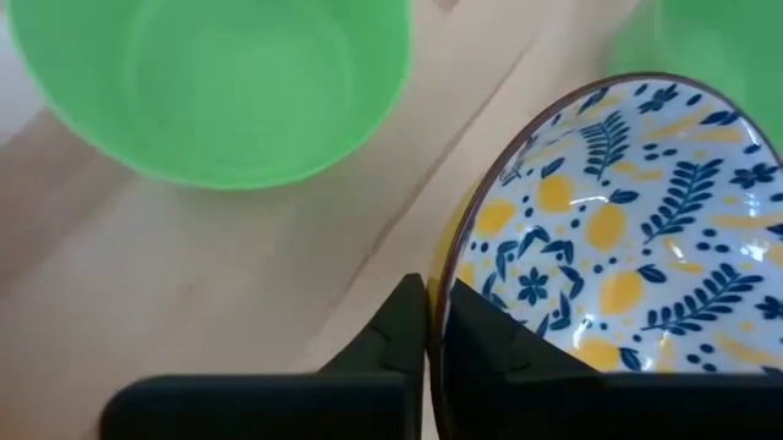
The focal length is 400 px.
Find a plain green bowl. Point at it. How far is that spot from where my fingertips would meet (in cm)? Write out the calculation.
Where the fingertips would meet: at (432, 292), depth ~ 10.9 cm
Plain green bowl: at (226, 92), depth ~ 16.6 cm
Forward = object depth - fingertip depth = 16.6 - 10.9 = 5.7 cm
Right of the fingertips ~ -8.1 cm
Down from the fingertips ~ -7.4 cm
Distance = sqrt(forward**2 + right**2 + down**2) = sqrt(5.7**2 + (-8.1)**2 + (-7.4)**2) = 12.4 cm
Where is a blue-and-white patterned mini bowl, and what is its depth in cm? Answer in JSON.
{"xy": [618, 236], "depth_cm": 14.4}
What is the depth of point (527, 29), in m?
0.21
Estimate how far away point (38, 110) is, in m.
0.15
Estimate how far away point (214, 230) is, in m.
0.16
